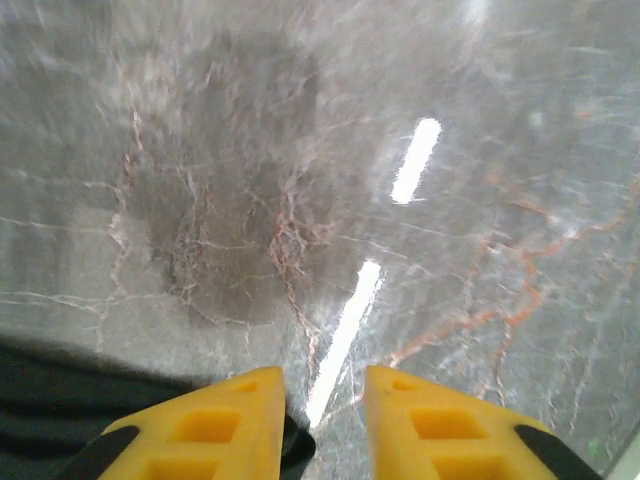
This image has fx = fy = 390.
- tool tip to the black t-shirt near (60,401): 71mm
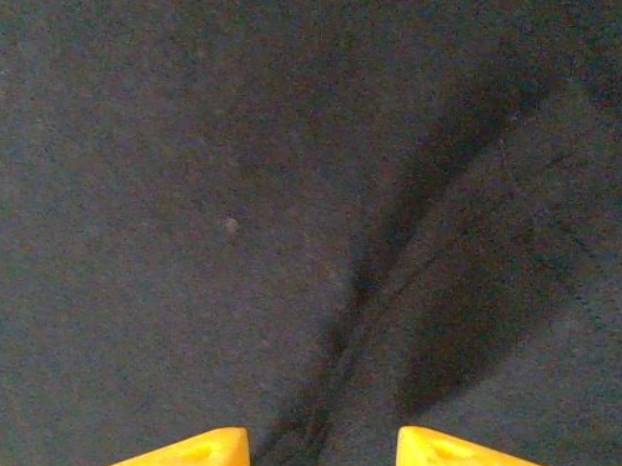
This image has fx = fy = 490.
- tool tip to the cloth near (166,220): 75mm
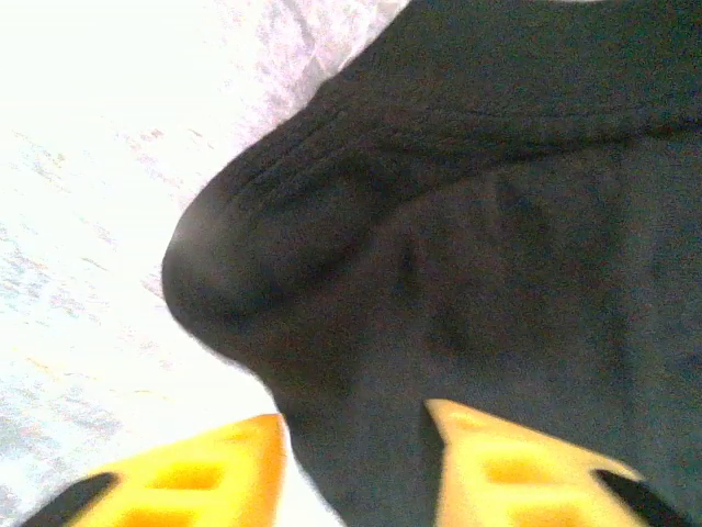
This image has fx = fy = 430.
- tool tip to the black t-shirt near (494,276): 50mm
